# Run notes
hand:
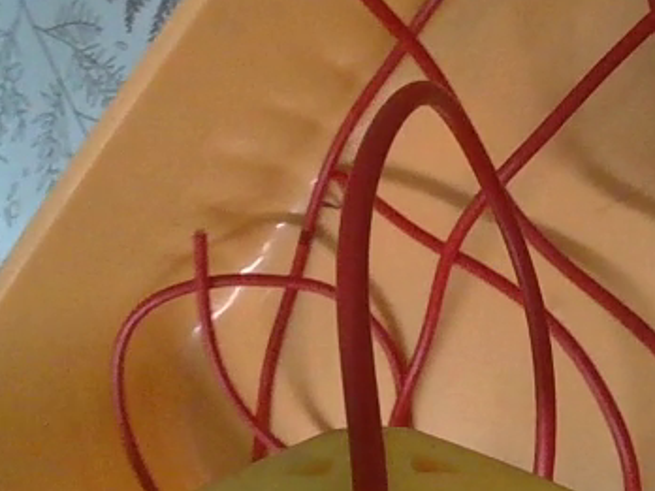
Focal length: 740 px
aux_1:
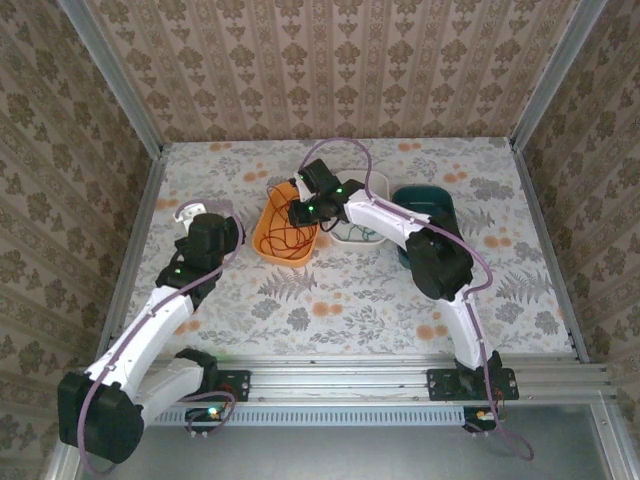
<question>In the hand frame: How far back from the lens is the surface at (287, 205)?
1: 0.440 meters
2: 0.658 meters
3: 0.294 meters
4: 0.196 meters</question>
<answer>4</answer>
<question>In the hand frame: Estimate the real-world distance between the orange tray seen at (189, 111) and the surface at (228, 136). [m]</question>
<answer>0.015 meters</answer>
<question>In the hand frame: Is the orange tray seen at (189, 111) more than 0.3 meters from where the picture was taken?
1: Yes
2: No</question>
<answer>2</answer>
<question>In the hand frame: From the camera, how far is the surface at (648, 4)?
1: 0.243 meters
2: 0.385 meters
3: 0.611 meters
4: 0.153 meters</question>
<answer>4</answer>
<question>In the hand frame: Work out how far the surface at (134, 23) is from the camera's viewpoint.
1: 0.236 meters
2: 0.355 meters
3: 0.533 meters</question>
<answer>1</answer>
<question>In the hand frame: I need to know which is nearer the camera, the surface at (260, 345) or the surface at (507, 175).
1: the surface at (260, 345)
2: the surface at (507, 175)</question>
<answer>2</answer>
